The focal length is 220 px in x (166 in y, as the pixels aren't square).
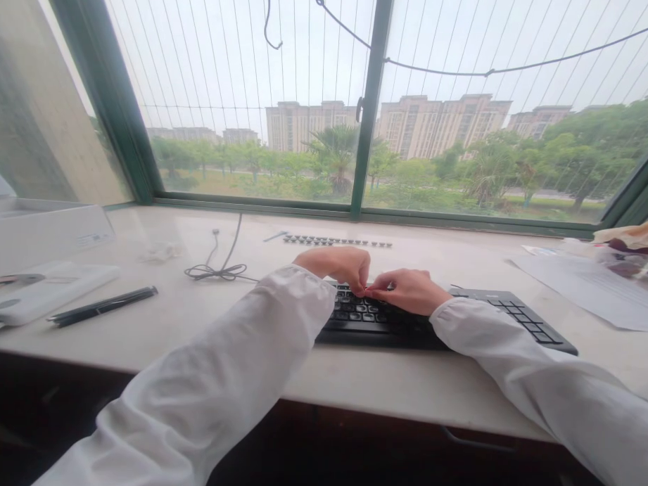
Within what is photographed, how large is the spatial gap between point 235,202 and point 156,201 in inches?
14.83

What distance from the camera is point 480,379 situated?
23.3 centimetres

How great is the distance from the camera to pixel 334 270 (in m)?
0.274

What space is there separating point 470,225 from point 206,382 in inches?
37.95

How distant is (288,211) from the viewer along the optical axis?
93.7 centimetres

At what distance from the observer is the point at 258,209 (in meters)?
0.951

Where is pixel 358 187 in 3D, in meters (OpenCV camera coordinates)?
(0.127, -0.268, 0.777)

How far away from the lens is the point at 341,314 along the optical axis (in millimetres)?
318

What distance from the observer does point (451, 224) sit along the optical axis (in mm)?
841

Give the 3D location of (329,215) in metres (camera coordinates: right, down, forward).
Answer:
(0.027, -0.153, 0.909)

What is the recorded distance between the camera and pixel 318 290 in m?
0.239

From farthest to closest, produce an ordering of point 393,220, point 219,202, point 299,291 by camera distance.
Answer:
1. point 219,202
2. point 393,220
3. point 299,291

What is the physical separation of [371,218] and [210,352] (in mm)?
772

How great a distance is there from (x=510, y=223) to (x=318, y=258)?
91.6 cm

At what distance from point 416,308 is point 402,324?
43mm

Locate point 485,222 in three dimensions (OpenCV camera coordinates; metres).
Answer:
(0.632, -0.106, 0.803)

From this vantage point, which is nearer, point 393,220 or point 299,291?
point 299,291

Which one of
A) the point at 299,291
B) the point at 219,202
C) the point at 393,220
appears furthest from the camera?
the point at 219,202

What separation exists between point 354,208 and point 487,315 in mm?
668

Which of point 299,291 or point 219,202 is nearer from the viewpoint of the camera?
point 299,291

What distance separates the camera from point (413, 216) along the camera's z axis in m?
0.846

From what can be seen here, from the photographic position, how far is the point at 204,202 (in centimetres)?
99.7
